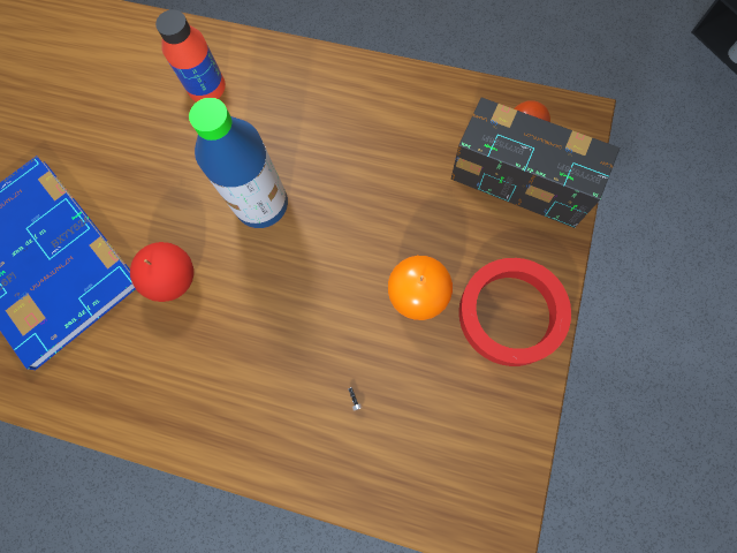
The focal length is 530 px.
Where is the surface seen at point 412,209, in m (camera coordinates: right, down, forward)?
(0.047, -0.072, 0.564)

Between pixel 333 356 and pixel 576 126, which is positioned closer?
pixel 333 356

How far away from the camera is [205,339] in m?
0.536

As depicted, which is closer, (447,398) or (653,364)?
(447,398)

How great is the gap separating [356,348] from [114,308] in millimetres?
257

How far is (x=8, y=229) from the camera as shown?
1.850 feet

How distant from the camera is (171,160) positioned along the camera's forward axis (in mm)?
594

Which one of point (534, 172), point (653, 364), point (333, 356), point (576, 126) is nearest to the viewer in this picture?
point (534, 172)

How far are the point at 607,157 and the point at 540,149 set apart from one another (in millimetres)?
61

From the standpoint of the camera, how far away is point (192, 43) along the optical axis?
1.761 feet

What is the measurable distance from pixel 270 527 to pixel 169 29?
1.201 m

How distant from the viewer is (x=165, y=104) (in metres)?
0.615

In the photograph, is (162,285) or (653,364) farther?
(653,364)

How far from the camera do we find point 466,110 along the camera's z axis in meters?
0.594

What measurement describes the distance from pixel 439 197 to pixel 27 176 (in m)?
0.452

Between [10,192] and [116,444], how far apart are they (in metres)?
0.299

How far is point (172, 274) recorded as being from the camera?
506 mm

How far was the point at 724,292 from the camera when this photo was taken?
1443mm

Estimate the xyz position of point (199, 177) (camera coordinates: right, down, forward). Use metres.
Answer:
(-0.187, -0.109, 0.586)

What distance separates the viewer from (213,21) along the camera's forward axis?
64.3 cm

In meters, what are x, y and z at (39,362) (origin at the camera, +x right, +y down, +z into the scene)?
(-0.333, 0.087, 0.534)

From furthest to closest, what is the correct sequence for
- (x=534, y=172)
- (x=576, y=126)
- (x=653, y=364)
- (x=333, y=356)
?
(x=653, y=364)
(x=576, y=126)
(x=333, y=356)
(x=534, y=172)

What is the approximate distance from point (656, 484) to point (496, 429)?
1085mm
